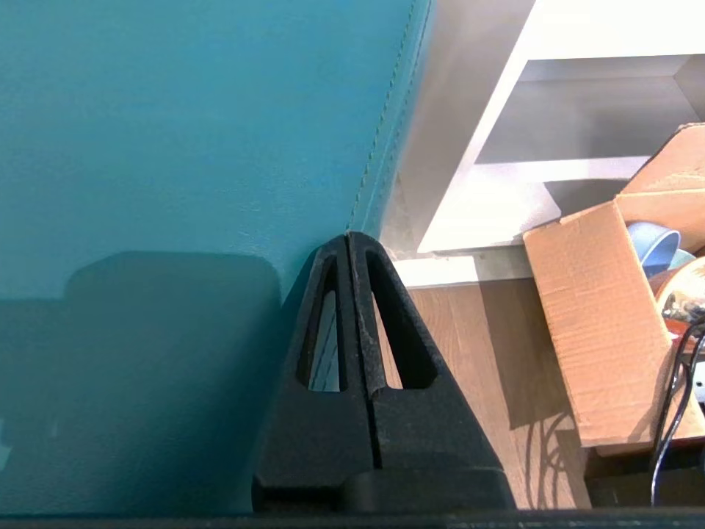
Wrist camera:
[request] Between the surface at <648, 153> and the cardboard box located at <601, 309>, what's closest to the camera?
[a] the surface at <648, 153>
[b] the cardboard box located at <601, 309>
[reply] b
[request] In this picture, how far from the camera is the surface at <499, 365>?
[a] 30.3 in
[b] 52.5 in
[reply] a
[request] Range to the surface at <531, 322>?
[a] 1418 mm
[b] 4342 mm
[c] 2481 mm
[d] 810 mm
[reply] d
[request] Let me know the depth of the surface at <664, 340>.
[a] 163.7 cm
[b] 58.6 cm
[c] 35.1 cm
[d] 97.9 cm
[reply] b
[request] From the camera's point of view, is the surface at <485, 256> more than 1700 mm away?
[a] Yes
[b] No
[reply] b
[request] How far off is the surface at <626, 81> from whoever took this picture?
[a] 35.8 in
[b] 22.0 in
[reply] a
